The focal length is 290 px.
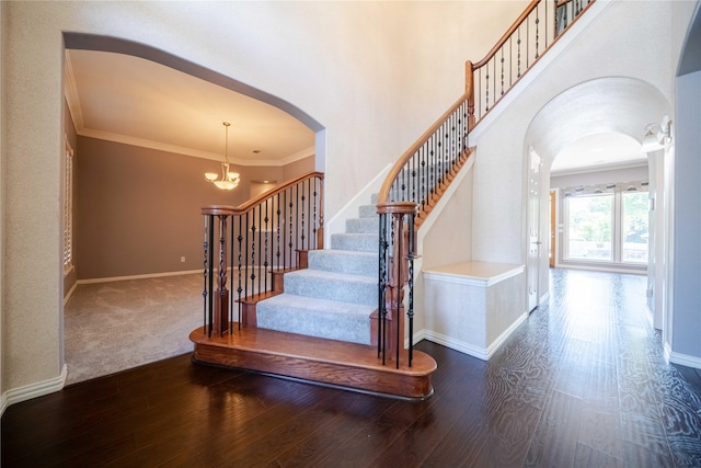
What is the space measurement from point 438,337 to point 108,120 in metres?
6.18

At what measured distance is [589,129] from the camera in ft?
12.8

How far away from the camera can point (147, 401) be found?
70.0 inches

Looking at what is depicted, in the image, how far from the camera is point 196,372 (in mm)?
2148

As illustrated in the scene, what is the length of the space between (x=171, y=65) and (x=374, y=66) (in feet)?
9.63

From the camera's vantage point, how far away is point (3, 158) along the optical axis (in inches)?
64.2

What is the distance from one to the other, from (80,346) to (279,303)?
69.9 inches

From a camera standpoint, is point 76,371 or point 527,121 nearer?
point 76,371

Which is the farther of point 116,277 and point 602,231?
point 602,231

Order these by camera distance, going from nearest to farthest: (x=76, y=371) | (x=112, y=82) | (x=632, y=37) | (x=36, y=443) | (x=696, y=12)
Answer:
(x=36, y=443), (x=696, y=12), (x=76, y=371), (x=632, y=37), (x=112, y=82)

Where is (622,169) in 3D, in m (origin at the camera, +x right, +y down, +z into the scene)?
(7.18, -1.71, 7.60)

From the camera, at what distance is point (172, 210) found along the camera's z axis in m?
6.52

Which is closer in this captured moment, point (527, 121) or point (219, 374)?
point (219, 374)

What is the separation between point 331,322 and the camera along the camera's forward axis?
2.31m

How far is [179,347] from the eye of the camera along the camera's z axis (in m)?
2.57

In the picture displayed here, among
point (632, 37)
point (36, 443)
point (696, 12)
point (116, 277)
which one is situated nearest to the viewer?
point (36, 443)

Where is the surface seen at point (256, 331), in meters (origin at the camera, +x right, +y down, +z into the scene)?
(-0.80, 0.83, 2.45)

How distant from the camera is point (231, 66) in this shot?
2654mm

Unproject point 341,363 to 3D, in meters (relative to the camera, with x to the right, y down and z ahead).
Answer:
(-0.06, 0.87, 1.93)

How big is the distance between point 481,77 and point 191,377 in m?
5.50

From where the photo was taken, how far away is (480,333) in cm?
244

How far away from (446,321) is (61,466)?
2584mm

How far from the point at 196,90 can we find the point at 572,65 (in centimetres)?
447
